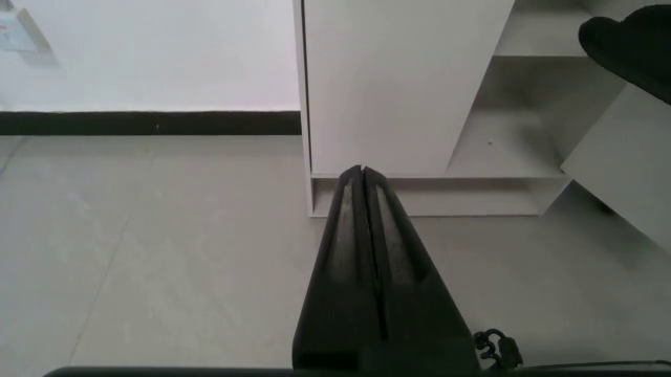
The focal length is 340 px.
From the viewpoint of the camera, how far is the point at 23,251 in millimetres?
584

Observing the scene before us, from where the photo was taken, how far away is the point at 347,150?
1.638ft

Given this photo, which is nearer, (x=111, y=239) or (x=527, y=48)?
(x=527, y=48)

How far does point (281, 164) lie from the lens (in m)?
0.703

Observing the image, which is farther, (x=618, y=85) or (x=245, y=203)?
(x=245, y=203)

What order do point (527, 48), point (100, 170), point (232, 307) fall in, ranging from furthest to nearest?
point (100, 170) > point (232, 307) > point (527, 48)

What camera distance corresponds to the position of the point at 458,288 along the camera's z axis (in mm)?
569

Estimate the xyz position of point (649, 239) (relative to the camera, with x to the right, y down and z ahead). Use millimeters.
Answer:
(606, 90, 635)

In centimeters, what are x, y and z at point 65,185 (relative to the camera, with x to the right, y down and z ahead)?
(-52.0, -1.2, 66.2)

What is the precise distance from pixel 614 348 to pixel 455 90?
47.6 cm

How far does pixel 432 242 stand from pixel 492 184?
188mm

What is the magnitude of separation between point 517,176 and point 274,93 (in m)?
0.470

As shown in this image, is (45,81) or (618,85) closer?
(618,85)

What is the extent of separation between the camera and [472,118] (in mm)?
616

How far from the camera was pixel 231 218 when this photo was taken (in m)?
0.632

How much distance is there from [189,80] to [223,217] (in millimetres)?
272

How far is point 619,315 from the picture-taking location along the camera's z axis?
1.809ft

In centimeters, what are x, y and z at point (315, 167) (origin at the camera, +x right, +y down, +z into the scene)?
(-2.6, -3.9, 52.4)

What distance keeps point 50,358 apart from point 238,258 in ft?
0.974

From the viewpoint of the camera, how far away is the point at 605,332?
0.532 m

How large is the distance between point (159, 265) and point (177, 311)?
91 millimetres

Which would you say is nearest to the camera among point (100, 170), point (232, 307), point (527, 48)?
point (527, 48)

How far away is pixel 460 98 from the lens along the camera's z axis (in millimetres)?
437
